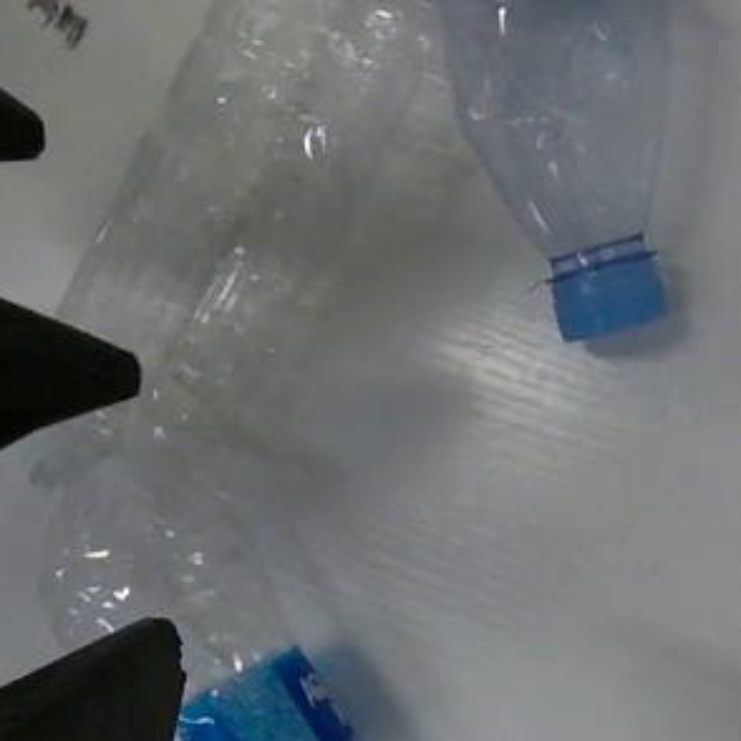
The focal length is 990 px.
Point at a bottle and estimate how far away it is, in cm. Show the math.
Pixel: (558, 8)
Opposite edges: (466, 137), (667, 98)
Size in pixels = sqrt((667 - 466)^2 + (137 - 98)^2) = 205 px
Physical size ≈ 6.2 cm
Depth = focal length * physical size / size in pixels = 990 * 6.2 / 205 = 29.9 cm
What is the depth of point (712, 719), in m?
0.303
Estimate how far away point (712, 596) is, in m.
0.302
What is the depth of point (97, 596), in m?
0.337
